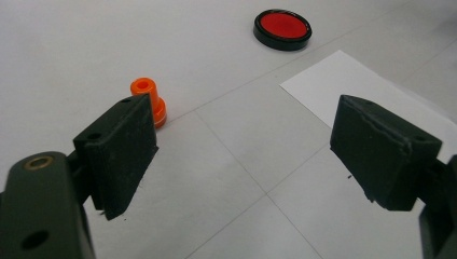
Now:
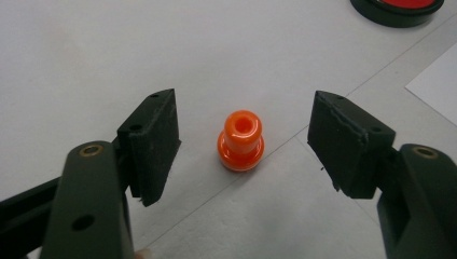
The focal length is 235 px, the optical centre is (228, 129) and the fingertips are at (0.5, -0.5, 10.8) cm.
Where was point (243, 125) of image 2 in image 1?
[143, 86]
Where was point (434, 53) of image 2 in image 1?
[304, 67]
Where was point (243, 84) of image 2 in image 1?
[163, 77]
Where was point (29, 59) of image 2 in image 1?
out of view
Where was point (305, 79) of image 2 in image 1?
[210, 76]
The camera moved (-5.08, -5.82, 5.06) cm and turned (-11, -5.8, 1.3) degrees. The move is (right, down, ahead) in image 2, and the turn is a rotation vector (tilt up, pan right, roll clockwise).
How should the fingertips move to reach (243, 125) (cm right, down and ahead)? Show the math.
Same point in image 1: (143, 86)
Lens distortion: small
Without the rotation = (143, 86) rotated by (11, 5.8, -1.3) degrees = (164, 41)
Parallax in y = 41 - 125 = -84 px
Pixels from centre = 41 - 129 = -88 px
Depth = (focal length * move down - pixels from centre * move ahead) / parallax = (235 * (-5.82) - (-88) * 5.06) / (-84) = (-1367.7 - (-445.28)) / (-84) = -922.42 / (-84) = 11.0 cm
Right of the camera = (x - centre x) * depth / focal length = (243 - 228) * 11.0 / 235 = 0.7 cm
Down from the camera = (y - centre y) * depth / focal length = (125 - 129) * 11.0 / 235 = -0.2 cm
From the fingertips = (right, down, depth) - fingertips = (0.7, -0.2, 11.0) - (0.5, -0.5, 10.8) = (0.2, 0.3, 0.2) cm
Between the fingers? yes
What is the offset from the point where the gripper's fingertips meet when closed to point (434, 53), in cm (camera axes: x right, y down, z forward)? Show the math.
Same point in image 1: (304, 67)
Lens distortion: small
Without the rotation = (304, 67) rotated by (11, 5.8, -1.3) degrees = (336, 9)
Parallax in x = 336 - 434 = -98 px
Pixels from centre = 336 - 228 = 108 px
Depth = (focal length * move right - pixels from centre * move ahead) / parallax = (235 * (-5.08) - 108 * 5.06) / (-98) = (-1193.8 - 546.48) / (-98) = -1740.28 / (-98) = 17.8 cm
Right of the camera ~ 15.8 cm
Down from the camera ~ -5.8 cm
From the fingertips = (right, down, depth) - fingertips = (15.8, -5.8, 17.8) - (0.5, -0.5, 10.8) = (15.3, -5.3, 7.0) cm
Between the fingers? no
